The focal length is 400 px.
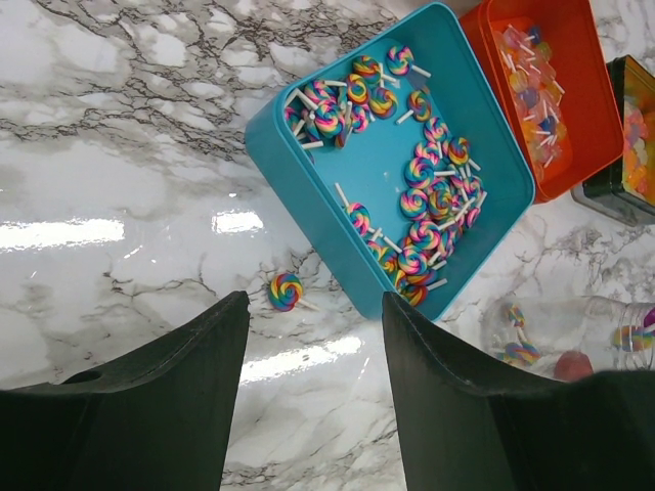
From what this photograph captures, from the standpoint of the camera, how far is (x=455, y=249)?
351 mm

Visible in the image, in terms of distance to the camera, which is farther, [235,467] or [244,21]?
[244,21]

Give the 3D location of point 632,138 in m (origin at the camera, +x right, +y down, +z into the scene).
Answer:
(0.419, -0.155, 0.548)

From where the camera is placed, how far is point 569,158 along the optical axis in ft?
1.572

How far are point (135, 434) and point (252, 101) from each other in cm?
25.5

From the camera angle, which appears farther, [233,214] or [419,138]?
[419,138]

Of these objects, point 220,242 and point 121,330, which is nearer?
point 121,330

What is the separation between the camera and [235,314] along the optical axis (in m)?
0.128

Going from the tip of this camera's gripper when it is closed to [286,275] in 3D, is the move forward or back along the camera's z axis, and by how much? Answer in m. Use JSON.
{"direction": "forward", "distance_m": 0.131}

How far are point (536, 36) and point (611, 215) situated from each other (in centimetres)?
25.0

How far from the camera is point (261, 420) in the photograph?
0.270 m

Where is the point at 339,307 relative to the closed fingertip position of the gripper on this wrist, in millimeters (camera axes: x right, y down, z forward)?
(13, 25, 157)

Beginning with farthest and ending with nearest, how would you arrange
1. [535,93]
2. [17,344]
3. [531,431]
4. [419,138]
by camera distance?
[535,93] → [419,138] → [17,344] → [531,431]

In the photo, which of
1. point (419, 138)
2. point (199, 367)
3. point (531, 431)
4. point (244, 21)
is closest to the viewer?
point (531, 431)

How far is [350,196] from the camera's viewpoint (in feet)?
1.029

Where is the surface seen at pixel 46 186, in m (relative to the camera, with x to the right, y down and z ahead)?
(-0.155, -0.035, 0.216)

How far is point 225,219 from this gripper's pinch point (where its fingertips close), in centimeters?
13.8

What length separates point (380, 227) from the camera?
0.327 m

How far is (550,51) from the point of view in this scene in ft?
1.497

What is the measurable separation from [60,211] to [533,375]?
0.241 metres

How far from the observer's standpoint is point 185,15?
0.260m

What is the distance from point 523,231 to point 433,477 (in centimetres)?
40.3

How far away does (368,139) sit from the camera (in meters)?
0.327

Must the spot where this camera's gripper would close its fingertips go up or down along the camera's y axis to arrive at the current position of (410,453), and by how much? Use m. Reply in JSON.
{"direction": "down", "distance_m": 0.031}

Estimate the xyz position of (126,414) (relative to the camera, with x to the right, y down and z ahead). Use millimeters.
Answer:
(-32, 26, 62)

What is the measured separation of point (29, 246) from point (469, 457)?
23.8 cm

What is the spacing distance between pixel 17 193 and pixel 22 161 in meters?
0.018
